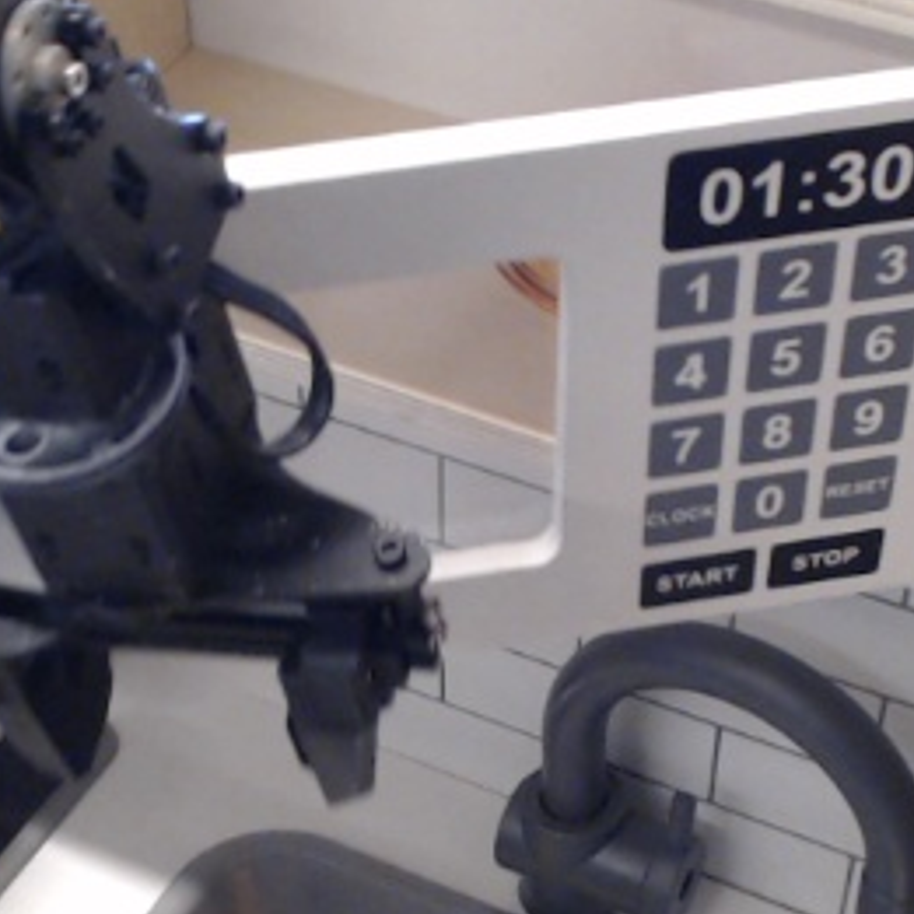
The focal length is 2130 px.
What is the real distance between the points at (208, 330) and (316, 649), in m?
0.057
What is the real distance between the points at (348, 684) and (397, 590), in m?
0.021
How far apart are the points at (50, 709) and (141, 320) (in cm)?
11.7
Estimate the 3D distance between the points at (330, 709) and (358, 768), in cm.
2.2
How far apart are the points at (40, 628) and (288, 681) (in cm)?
5.1
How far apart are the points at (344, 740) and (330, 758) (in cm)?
0.9
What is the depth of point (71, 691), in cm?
41.1
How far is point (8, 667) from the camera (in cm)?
38.1
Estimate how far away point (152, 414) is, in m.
0.319
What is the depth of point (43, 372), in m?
0.307
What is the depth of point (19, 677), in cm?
38.6
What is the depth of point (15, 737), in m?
0.404
